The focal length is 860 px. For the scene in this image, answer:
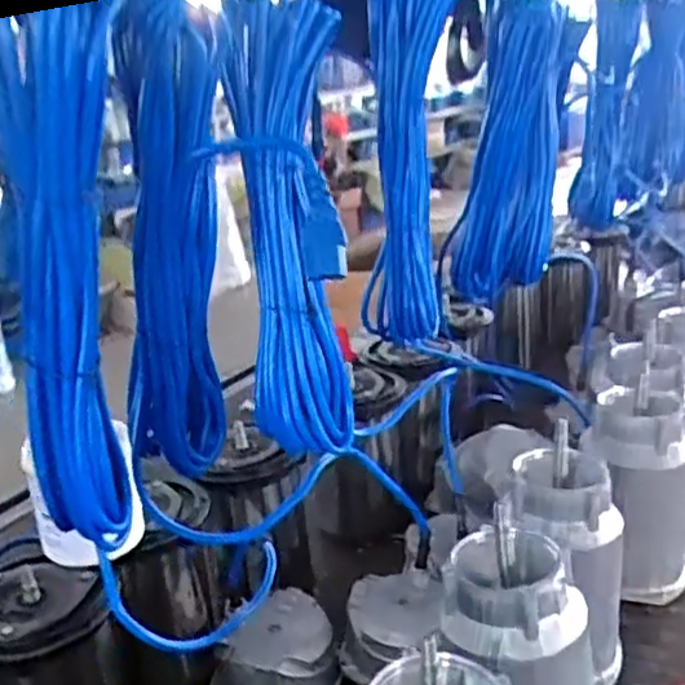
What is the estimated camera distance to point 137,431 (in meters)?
0.698

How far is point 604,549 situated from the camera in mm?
805

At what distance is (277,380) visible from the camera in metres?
0.710

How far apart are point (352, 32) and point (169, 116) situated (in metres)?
0.355

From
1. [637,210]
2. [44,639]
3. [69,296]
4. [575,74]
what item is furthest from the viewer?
[637,210]

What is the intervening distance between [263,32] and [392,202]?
0.889 ft

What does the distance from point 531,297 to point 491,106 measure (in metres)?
0.644

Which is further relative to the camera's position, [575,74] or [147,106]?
[575,74]

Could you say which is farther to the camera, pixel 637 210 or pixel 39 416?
pixel 637 210

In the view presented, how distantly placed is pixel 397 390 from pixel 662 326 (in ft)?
1.328

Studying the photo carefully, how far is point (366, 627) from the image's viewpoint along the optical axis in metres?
0.857

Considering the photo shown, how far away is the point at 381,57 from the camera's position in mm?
863

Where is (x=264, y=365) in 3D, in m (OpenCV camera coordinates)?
(-0.064, 0.019, 0.705)

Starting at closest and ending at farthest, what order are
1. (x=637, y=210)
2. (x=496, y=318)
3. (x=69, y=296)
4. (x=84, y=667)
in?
(x=69, y=296), (x=84, y=667), (x=496, y=318), (x=637, y=210)

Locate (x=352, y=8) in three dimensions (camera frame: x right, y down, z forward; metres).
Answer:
(0.009, -0.328, 0.849)

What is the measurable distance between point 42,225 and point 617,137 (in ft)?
3.847

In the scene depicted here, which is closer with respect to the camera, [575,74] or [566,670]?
[566,670]

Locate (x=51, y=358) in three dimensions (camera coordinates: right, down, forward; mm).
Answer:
(-186, 10, 541)

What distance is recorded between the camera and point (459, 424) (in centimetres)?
126.2

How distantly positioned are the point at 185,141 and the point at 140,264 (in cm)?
10.4

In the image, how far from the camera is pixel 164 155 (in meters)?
0.580

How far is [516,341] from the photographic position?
1.574 metres

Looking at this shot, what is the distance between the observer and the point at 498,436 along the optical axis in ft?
3.639
